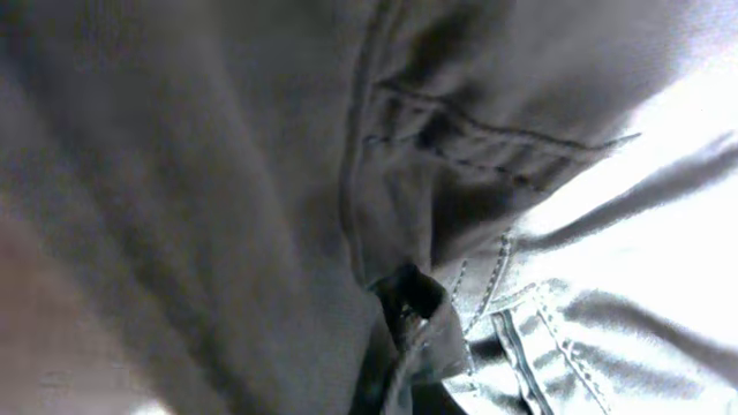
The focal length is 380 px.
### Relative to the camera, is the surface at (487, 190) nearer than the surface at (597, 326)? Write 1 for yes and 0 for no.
1

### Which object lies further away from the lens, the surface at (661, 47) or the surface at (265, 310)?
surface at (661, 47)

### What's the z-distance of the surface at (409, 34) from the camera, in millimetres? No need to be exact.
92

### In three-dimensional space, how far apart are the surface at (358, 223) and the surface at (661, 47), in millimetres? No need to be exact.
106

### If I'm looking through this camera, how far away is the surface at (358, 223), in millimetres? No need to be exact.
99

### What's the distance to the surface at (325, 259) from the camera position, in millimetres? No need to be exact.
94

